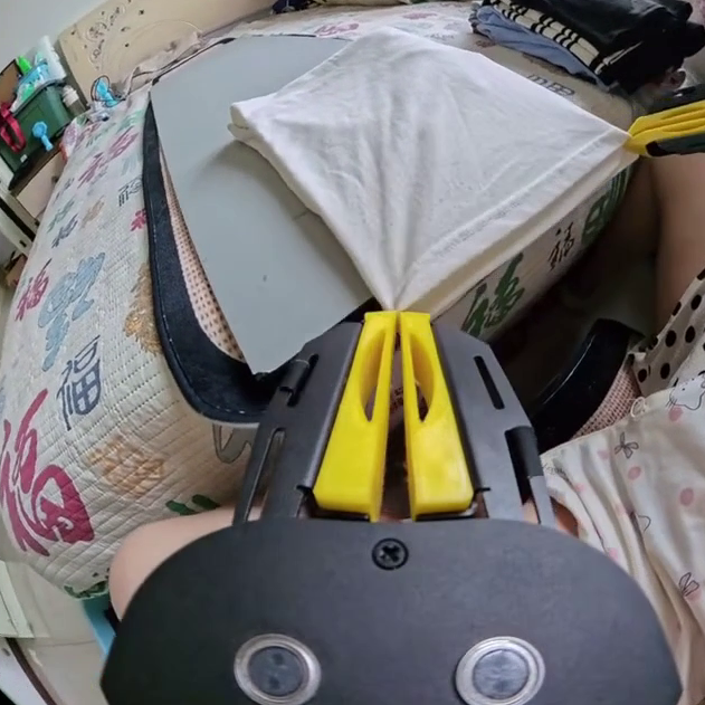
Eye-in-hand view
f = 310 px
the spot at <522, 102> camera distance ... 242 millimetres
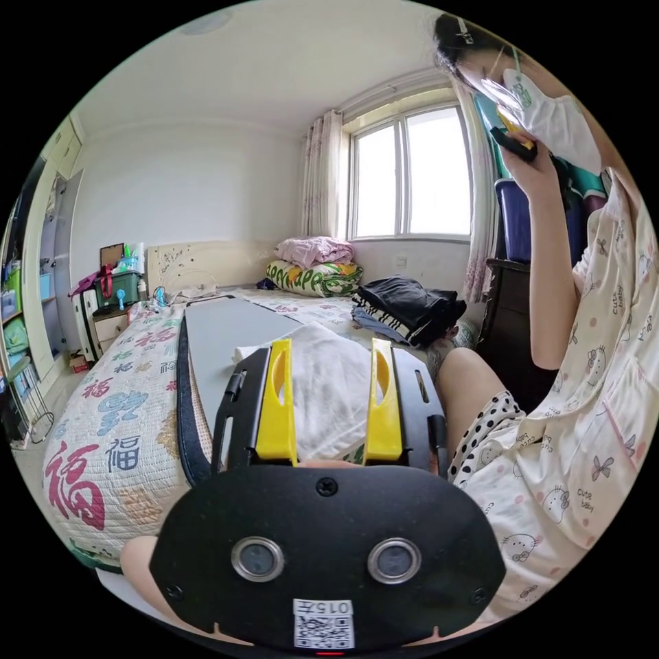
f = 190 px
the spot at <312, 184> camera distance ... 2285 millimetres
